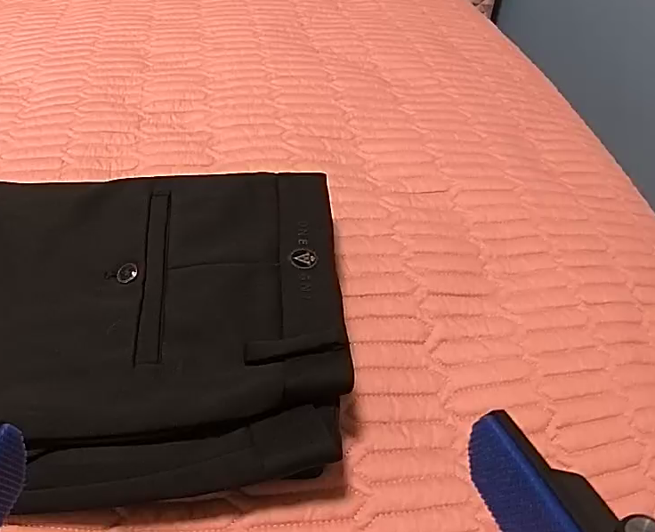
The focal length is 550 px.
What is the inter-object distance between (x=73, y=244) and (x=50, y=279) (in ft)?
0.095

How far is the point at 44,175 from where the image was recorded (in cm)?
39.1

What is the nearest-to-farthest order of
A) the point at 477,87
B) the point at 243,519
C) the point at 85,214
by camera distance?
1. the point at 243,519
2. the point at 85,214
3. the point at 477,87

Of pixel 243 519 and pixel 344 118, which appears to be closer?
pixel 243 519

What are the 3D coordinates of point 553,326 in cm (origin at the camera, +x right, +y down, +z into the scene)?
(15.6, 4.1, 35.2)

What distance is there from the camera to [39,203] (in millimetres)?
331

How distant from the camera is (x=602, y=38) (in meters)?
1.035

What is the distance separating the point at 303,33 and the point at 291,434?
50.7cm

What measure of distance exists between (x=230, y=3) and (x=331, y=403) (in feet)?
1.933

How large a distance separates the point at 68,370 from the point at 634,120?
1.138 meters

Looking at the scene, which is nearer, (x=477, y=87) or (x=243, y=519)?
(x=243, y=519)

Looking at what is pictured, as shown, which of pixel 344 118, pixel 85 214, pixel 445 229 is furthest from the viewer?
pixel 344 118

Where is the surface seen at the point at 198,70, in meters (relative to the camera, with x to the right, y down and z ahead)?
(-0.127, -0.200, 0.523)

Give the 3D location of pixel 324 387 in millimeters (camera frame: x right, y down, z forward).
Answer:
(-1, 57, 254)

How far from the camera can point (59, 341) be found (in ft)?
0.867

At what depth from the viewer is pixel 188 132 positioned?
0.448m

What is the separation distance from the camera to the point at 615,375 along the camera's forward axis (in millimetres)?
330

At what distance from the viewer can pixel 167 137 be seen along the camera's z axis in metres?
0.441

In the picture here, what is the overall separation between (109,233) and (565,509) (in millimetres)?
302

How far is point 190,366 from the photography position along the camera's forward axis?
0.261 metres

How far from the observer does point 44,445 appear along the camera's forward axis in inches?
8.88

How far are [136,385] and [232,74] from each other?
0.371m
